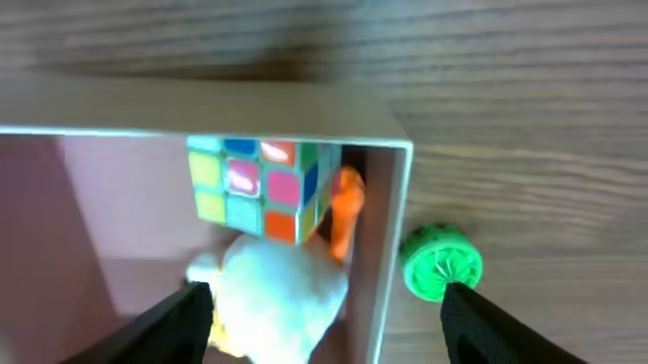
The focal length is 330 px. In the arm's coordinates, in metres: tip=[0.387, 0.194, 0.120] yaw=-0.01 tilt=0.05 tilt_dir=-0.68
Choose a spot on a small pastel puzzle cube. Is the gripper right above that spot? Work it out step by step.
Small pastel puzzle cube: at (261, 178)
Where the gripper would land: (316, 193)
Gap right in the picture ≈ -0.024 m
Gap up in the picture ≈ 0.010 m
Picture right, in the arm's axes = (cos(yaw), sin(yaw)) = (cos(-0.01), sin(-0.01)) = (1.000, -0.010)
Picture up, in the arm's axes = (-sin(yaw), cos(yaw)) = (0.010, 1.000)
Move = gap right × picture right + gap up × picture up = -0.024 × (1.000, -0.010) + 0.010 × (0.010, 1.000) = (-0.024, 0.010) m
Goal = tip + move = (0.387, 0.194) + (-0.024, 0.010) = (0.363, 0.204) m
Length of the move = √((-0.024)² + 0.010²) = 0.026 m
Lined up (within 0.02 m)? 0.026 ≥ 0.02, so no
